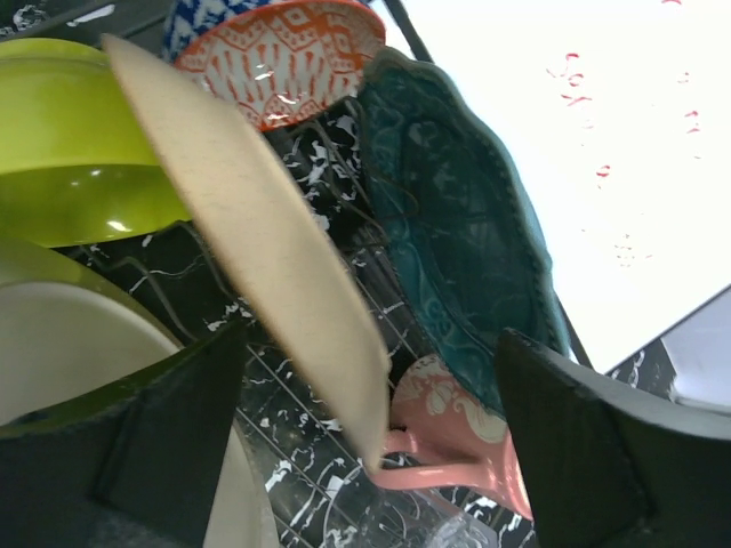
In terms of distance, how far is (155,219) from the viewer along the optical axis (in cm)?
22.4

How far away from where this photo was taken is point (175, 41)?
0.605 feet

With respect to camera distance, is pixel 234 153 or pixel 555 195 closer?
pixel 234 153

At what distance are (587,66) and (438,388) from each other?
10.22 inches

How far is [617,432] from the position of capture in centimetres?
7.5

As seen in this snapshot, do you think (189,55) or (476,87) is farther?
(476,87)

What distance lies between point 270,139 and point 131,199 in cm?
11.7

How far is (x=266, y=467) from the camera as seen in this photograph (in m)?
0.307

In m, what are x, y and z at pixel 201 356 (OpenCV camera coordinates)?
(-0.043, 0.020, 0.114)

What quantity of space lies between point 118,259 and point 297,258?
0.189 meters

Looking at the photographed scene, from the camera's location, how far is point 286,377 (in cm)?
31.6

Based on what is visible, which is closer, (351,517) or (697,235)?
(351,517)

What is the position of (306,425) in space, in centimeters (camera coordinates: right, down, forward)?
(-4.6, 10.6, 32.5)

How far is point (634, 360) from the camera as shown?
1.993 feet

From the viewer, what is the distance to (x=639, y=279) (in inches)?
16.63

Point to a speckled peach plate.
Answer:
(251, 228)

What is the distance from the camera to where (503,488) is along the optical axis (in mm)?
242

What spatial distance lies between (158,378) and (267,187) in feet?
0.180
